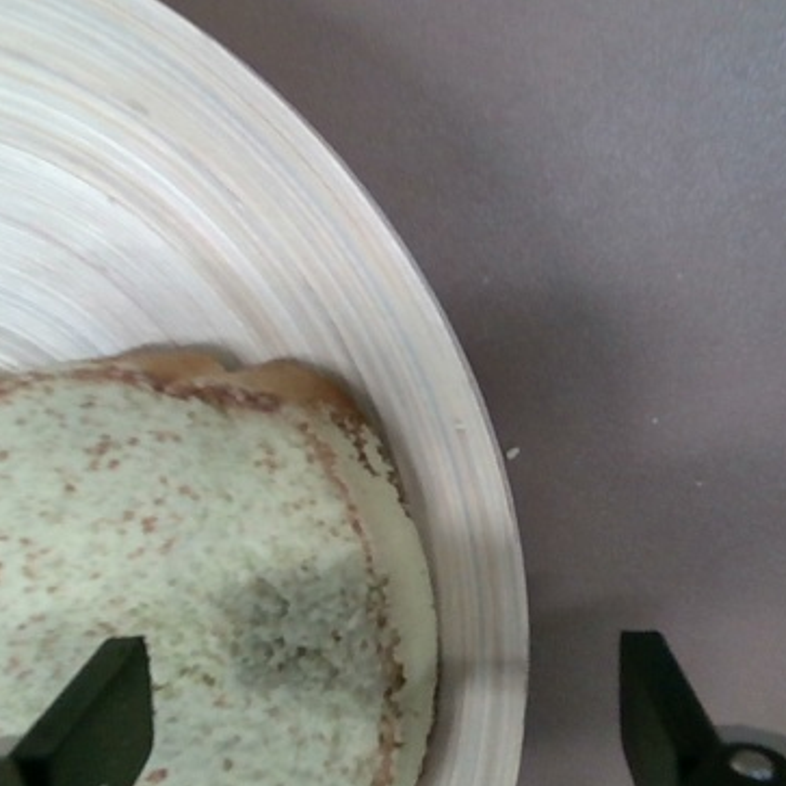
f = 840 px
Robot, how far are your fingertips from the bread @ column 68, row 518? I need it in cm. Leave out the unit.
7.2
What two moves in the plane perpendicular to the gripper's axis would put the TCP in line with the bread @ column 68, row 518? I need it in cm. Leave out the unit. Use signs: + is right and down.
-6.7, -2.3
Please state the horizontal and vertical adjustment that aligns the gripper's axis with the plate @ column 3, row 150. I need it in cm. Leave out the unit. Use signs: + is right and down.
-8.2, -9.9
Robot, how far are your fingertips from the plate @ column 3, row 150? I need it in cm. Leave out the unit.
13.1
